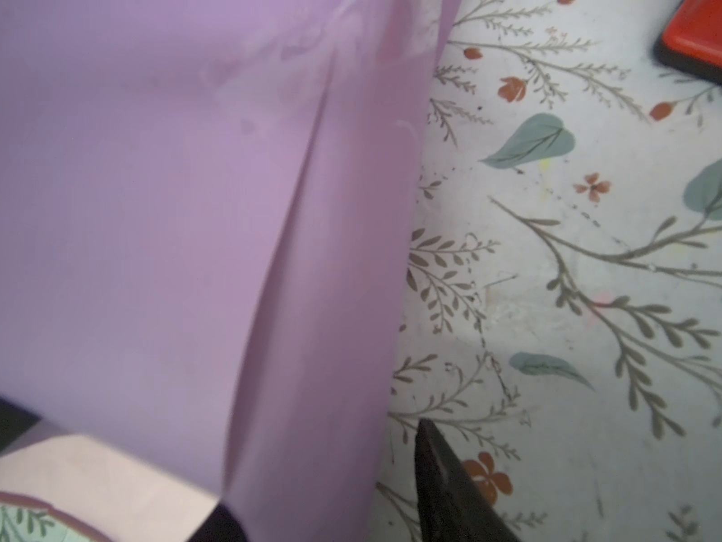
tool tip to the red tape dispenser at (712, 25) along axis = 6 cm
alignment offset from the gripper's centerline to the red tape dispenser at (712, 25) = 12 cm to the right / 11 cm up
